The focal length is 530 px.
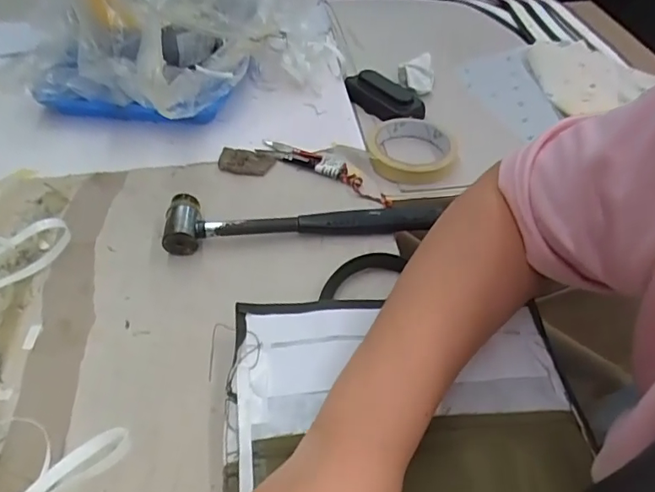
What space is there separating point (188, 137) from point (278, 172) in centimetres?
12.3

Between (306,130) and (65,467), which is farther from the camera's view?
(306,130)

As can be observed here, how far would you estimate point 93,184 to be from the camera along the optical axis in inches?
20.41

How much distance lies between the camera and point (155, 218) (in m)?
0.489

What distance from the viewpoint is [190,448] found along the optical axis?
1.116ft

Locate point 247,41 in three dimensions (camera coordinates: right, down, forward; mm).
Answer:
(-89, -227, 586)

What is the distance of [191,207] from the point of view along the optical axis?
1.494 feet

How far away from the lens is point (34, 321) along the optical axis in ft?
1.343

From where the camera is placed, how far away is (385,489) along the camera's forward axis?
0.265 metres

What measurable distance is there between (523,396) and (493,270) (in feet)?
0.328

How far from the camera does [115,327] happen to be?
40.7cm

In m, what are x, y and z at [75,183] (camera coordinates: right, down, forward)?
(-0.249, -0.062, 0.519)

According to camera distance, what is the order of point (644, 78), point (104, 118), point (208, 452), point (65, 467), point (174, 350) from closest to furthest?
point (65, 467) < point (208, 452) < point (174, 350) < point (104, 118) < point (644, 78)

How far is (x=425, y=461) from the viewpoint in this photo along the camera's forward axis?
12.55 inches

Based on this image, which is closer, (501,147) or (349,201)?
(349,201)

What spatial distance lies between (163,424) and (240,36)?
409 mm

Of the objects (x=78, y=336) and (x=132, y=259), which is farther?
(x=132, y=259)

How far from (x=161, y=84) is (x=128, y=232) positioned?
139mm

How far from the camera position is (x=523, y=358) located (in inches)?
14.97

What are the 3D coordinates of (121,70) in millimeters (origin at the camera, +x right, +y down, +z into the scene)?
(-201, -172, 515)

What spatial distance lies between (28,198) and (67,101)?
0.128 m

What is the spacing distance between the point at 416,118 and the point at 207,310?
1.078 ft

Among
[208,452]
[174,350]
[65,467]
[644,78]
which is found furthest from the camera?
[644,78]
